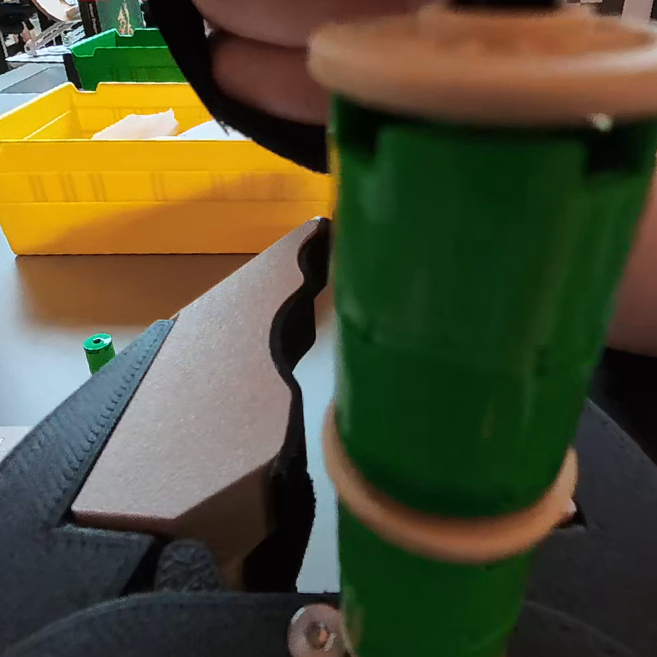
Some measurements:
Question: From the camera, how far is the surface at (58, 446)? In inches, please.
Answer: 3.0 inches

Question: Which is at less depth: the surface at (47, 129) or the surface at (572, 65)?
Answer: the surface at (572, 65)

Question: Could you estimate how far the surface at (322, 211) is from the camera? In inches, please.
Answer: 16.6 inches

